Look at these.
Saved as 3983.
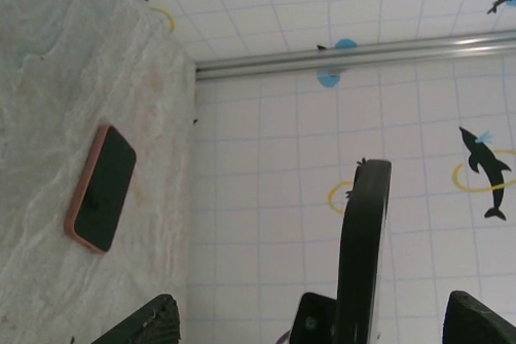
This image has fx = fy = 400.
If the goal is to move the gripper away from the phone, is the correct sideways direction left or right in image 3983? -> Left
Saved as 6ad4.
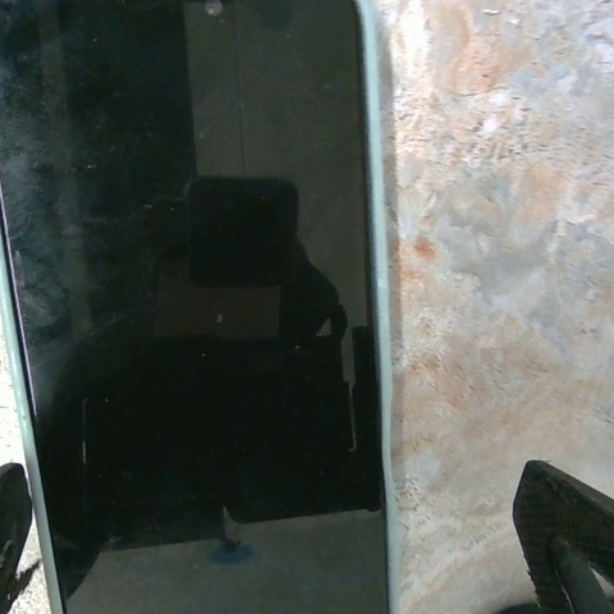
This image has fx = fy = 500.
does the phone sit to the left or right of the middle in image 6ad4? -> Left
